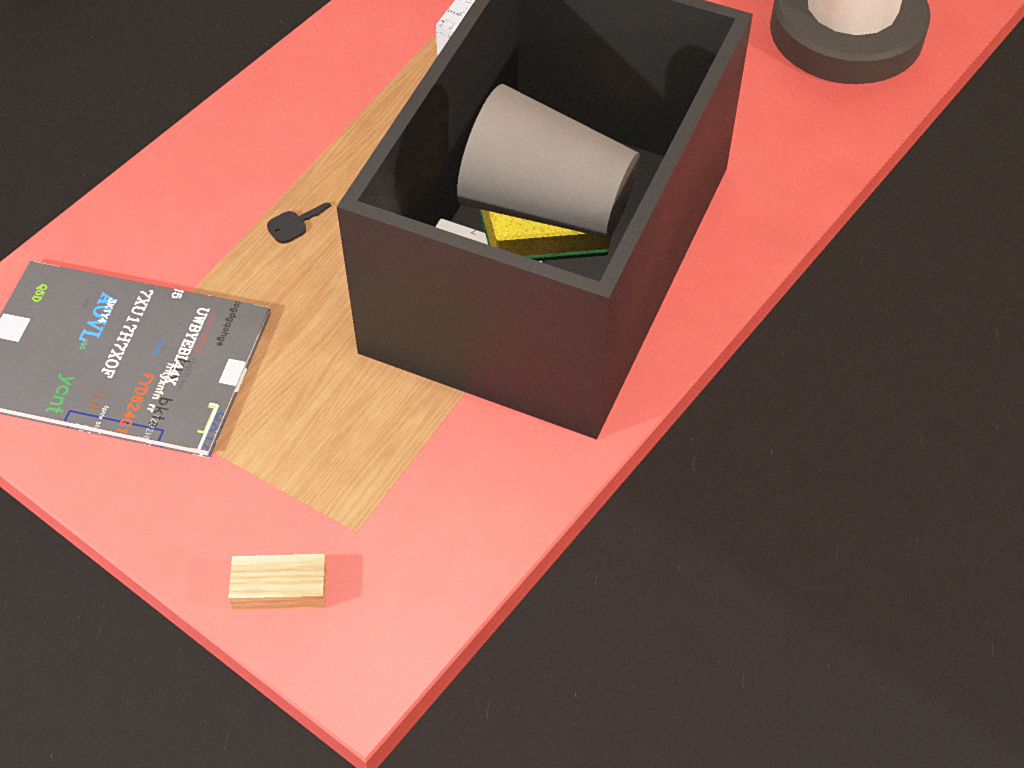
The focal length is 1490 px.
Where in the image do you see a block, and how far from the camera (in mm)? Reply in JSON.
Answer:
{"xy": [278, 582], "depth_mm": 1026}

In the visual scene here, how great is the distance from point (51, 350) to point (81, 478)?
0.382ft

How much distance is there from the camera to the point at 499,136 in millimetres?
1032

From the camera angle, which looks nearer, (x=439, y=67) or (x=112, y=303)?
(x=439, y=67)

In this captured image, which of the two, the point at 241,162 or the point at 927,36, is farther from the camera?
the point at 927,36

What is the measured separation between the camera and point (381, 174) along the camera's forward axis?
1052 mm

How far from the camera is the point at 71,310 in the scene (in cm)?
117.3

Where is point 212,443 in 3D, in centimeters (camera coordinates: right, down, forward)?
(-22.3, 4.4, 111.1)

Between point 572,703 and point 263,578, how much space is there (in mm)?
753

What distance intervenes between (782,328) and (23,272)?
1.112 m

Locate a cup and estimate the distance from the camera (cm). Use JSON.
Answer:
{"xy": [544, 167], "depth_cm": 103.1}

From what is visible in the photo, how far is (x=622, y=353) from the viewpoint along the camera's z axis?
1.094m

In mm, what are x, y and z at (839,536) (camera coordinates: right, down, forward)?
(401, 187, 1827)

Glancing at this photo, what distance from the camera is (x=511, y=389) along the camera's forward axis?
3.639 feet

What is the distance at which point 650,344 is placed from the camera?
116.6 cm

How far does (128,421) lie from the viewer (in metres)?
1.113

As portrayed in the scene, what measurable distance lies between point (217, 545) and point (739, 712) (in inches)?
32.61

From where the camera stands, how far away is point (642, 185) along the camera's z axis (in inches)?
49.51

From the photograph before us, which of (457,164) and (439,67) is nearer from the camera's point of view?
(439,67)
